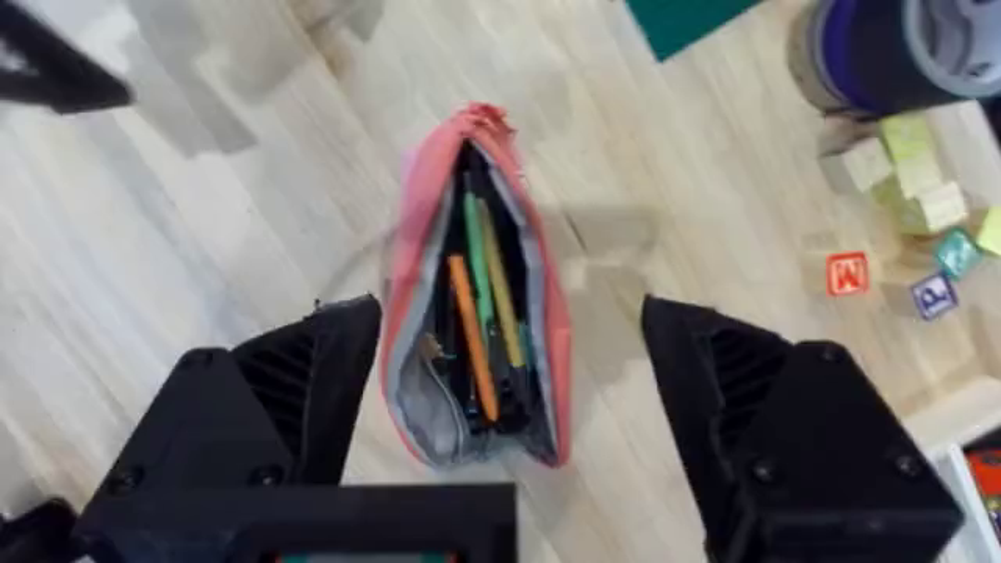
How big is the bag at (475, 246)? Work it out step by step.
Physical size ≈ 23.4 cm
Opposite edges: (475, 103), (475, 459)
Size in the image = 459 - 103 = 356 px
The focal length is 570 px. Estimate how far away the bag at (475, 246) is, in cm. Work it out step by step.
Distance from the camera = focal length × physical size / size in the image = 570 × 23.4 / 356 = 37.5 cm
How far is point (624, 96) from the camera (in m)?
0.41
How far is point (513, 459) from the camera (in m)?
0.43
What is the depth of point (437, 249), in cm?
32.1
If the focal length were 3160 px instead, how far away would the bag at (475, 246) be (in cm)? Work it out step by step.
Distance from the camera = focal length × physical size / size in the image = 3160 × 23.4 / 356 = 207.7 cm
